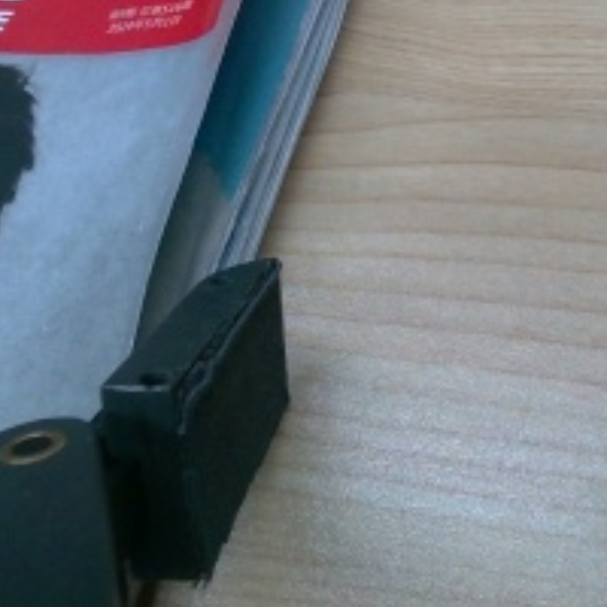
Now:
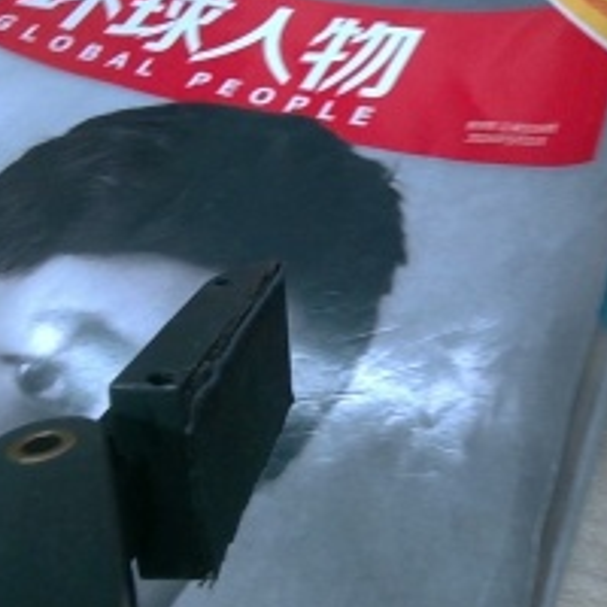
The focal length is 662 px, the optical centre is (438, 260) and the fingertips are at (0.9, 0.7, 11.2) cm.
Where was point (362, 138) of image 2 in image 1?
out of view
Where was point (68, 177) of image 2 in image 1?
out of view
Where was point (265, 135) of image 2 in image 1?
out of view
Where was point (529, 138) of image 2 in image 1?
[166, 18]
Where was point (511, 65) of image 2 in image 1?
out of view
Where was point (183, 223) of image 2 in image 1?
out of view
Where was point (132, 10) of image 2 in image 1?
out of view
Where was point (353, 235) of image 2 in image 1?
out of view
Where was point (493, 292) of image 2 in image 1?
[116, 182]
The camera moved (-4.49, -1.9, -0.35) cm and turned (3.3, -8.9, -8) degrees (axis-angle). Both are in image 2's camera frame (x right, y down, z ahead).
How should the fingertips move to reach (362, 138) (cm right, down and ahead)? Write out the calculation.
Match in image 1: out of view, so can't triangulate
Depth ≈ 15.9 cm
Right of the camera = (x − centre x) × depth ÷ focal length = (362 − 438) × 15.9 ÷ 662 = -1.8 cm
Down from the camera = (y − centre y) × depth ÷ focal length = (138 − 260) × 15.9 ÷ 662 = -2.9 cm
From the fingertips = (right, down, depth) − fingertips = (-1.8, -2.9, 15.9) − (0.9, 0.7, 11.2) = (-2.7, -3.6, 4.7) cm
If I closed now, would that point be between the fingertips? no
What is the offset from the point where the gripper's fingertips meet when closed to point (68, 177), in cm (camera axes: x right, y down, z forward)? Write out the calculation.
Match in image 1: out of view, so can't triangulate
Depth ≈ 15.5 cm
Right of the camera = (x − centre x) × depth ÷ focal length = (68 − 438) × 15.5 ÷ 662 = -8.7 cm
Down from the camera = (y − centre y) × depth ÷ focal length = (177 − 260) × 15.5 ÷ 662 = -1.9 cm
From the fingertips = (right, down, depth) − fingertips = (-8.7, -1.9, 15.5) − (0.9, 0.7, 11.2) = (-9.6, -2.6, 4.3) cm
If I closed now, would that point be between the fingertips? no
